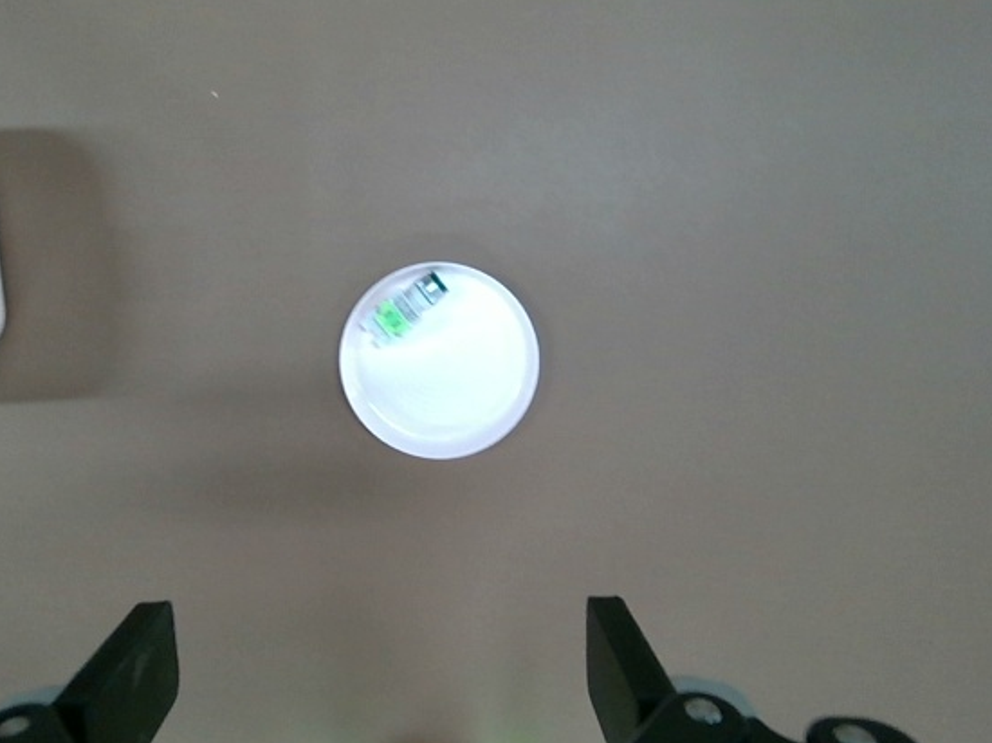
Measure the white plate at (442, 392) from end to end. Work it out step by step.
Actual size ≈ 18.6 cm
Opposite edges: (369, 290), (509, 431)
Apparent size = √((509 - 369)² + (431 - 290)²) = 199 px
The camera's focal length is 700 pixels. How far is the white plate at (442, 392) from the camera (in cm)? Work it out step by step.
Distance from the camera = focal length · actual size / apparent size = 700 · 18.6 / 199 = 65.4 cm
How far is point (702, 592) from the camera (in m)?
0.695
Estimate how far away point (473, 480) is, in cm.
68.4
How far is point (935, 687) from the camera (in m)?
0.704
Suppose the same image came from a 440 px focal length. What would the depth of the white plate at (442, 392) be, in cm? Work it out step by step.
Distance from the camera = focal length · actual size / apparent size = 440 · 18.6 / 199 = 41.1 cm
